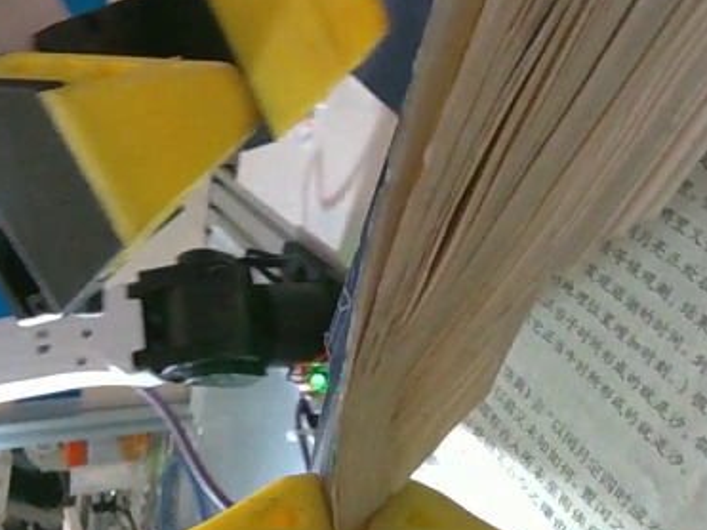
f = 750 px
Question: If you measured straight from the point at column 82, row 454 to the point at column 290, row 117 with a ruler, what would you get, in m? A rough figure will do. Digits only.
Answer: 0.86

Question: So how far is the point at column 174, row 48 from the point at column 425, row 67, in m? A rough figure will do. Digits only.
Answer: 0.21

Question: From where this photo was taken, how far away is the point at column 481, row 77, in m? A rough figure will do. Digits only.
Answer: 0.07

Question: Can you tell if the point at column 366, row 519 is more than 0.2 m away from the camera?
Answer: No.

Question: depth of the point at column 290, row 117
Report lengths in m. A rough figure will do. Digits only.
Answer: 0.25

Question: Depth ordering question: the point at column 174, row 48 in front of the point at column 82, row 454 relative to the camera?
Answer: Yes.

